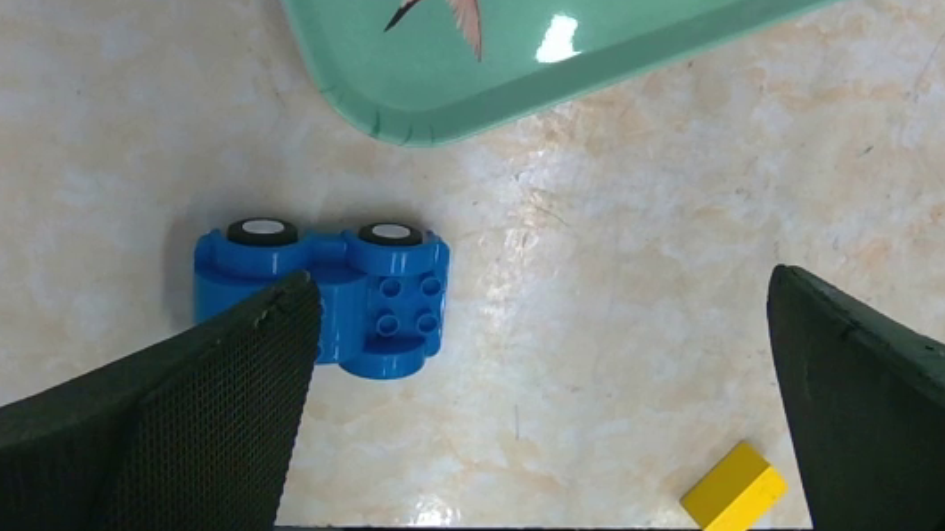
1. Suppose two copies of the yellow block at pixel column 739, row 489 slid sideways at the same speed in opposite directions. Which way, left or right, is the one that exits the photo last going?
Left
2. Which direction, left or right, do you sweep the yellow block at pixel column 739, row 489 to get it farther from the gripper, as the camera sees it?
Right
